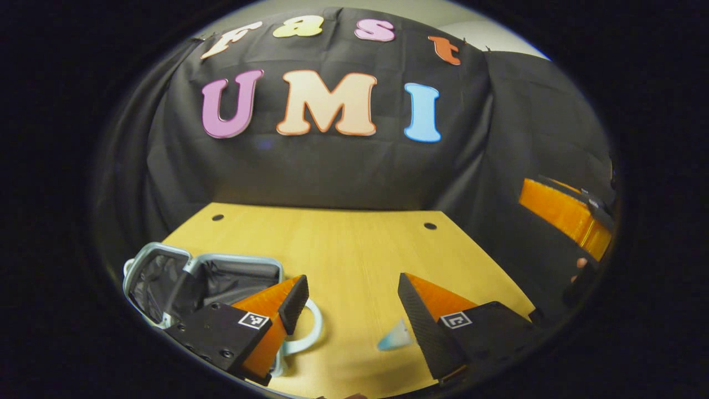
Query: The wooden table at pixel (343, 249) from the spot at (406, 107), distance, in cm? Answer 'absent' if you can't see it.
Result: Around 60.1 centimetres
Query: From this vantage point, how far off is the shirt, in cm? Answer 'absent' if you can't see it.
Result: absent
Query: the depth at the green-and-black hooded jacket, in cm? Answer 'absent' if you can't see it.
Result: absent
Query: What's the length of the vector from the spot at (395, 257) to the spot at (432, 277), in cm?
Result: Around 12.0 centimetres
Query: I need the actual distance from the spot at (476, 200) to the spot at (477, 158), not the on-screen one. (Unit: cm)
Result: Around 22.9 centimetres
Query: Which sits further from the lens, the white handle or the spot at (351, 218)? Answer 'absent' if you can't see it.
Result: The spot at (351, 218)
